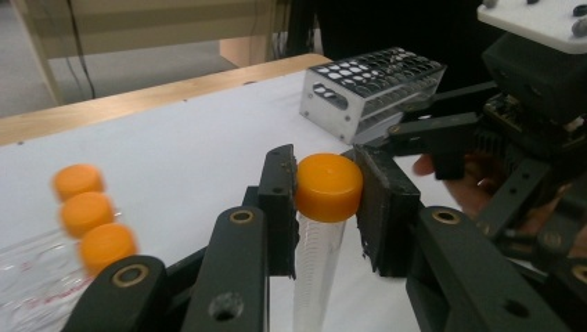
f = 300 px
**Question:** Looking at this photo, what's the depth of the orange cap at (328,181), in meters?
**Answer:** approximately 0.085 meters

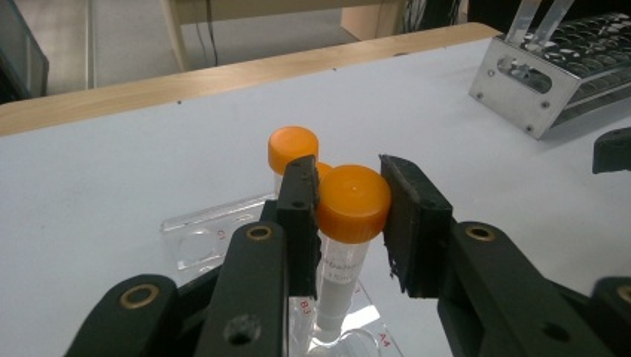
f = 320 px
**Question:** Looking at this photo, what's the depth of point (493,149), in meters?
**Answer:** approximately 0.330 meters

